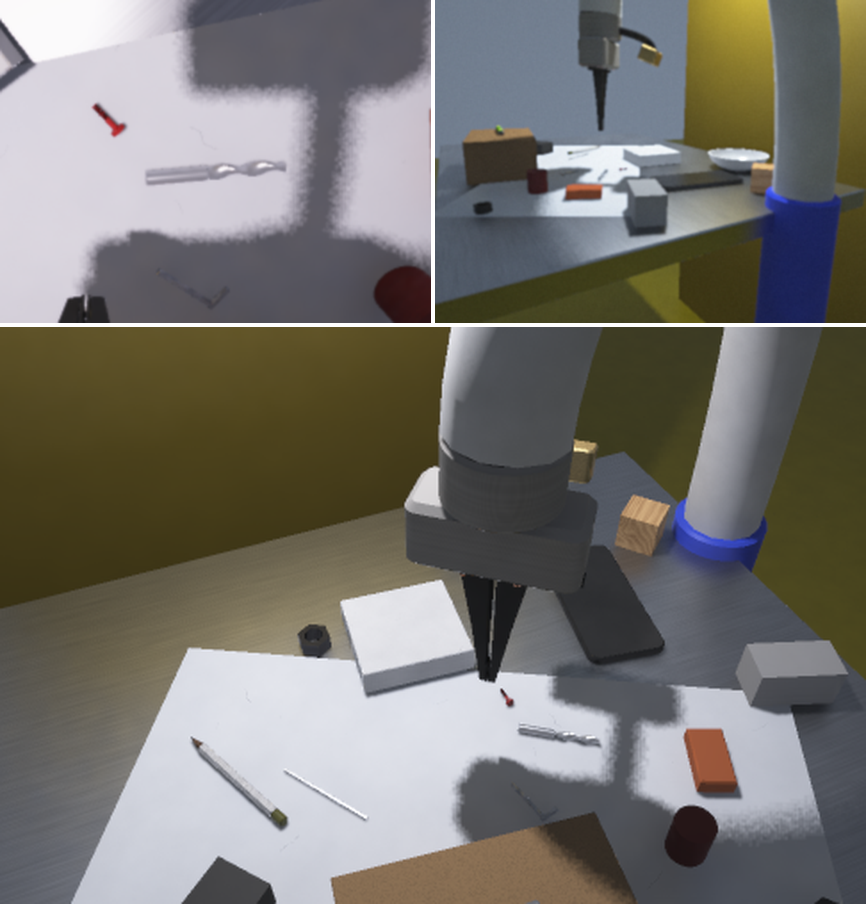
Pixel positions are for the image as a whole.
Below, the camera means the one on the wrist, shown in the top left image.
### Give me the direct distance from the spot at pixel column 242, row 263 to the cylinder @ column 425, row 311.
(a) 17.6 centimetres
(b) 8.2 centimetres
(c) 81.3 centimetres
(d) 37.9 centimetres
b

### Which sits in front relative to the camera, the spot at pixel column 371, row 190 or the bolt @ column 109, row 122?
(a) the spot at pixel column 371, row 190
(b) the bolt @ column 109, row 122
b

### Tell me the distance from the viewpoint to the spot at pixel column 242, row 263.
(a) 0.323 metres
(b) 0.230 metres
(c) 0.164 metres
b

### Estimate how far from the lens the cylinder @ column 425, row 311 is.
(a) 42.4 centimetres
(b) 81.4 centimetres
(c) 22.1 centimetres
c

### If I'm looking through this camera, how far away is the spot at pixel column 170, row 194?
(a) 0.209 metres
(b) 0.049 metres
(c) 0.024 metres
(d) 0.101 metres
a

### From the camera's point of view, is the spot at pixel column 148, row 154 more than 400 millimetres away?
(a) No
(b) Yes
a

